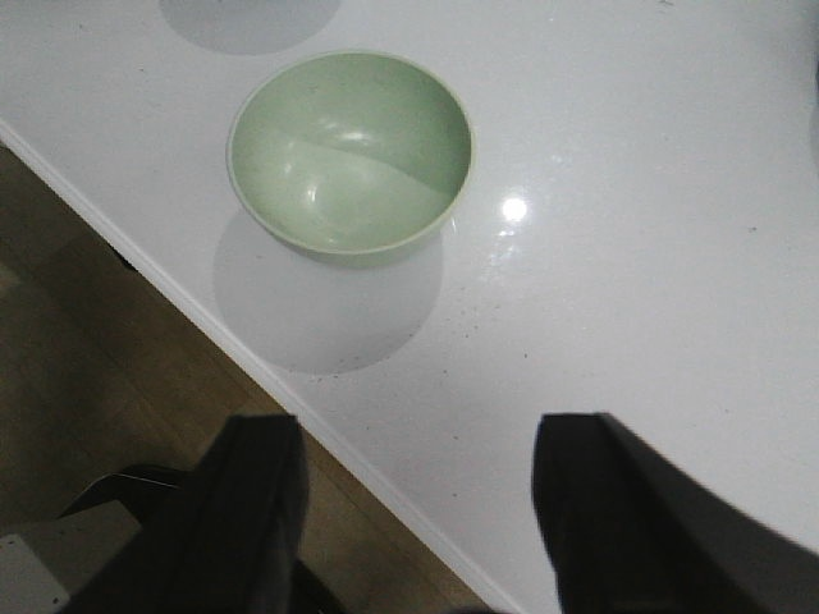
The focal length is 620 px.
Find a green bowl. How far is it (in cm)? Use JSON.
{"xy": [351, 146], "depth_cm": 40.3}
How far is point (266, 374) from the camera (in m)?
0.345
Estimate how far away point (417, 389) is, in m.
0.340
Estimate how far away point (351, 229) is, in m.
0.379
